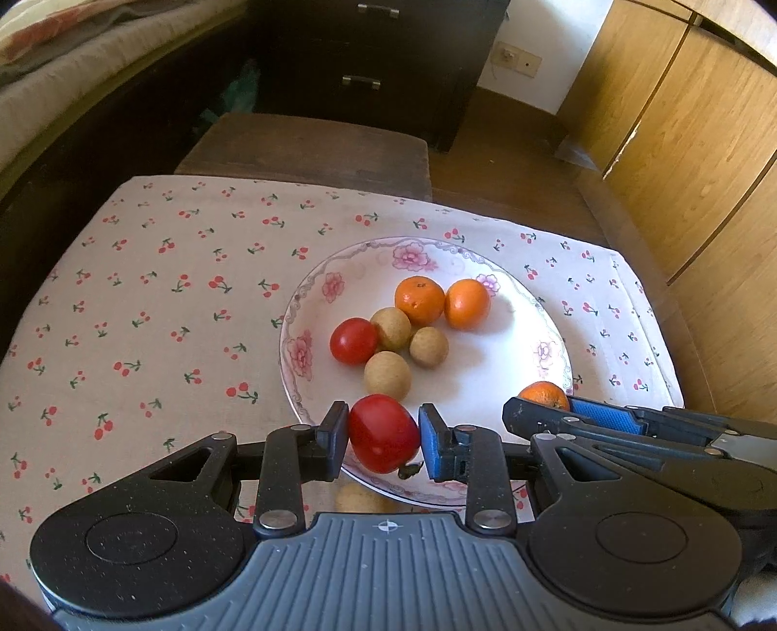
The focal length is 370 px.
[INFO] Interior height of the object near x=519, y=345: 28 mm
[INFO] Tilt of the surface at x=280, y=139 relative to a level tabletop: 2°
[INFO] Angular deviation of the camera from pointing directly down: 38°
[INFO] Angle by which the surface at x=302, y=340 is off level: 48°
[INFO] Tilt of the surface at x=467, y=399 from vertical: 89°
